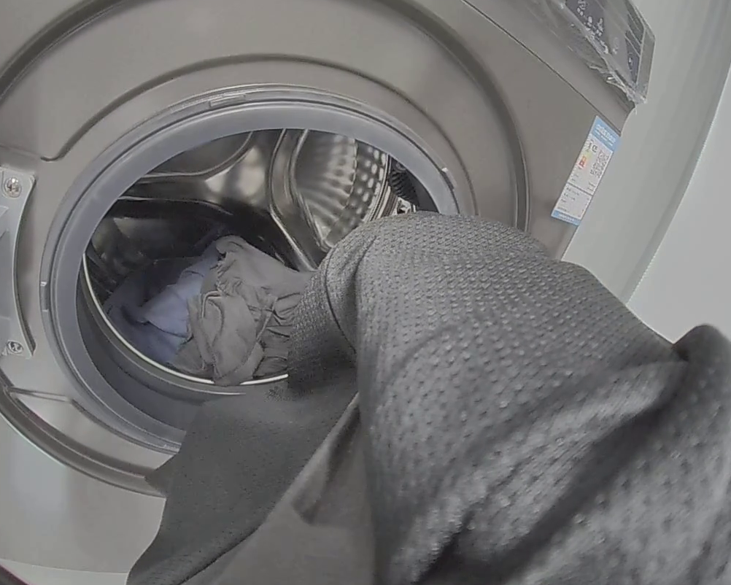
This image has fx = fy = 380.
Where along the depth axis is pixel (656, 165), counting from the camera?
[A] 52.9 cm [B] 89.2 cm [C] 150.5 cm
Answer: C
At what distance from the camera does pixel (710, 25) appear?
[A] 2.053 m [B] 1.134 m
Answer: B
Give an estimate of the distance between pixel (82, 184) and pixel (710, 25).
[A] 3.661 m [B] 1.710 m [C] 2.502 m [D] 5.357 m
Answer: C
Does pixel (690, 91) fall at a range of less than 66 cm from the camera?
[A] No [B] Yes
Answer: A
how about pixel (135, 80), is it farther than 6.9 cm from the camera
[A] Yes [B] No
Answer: A
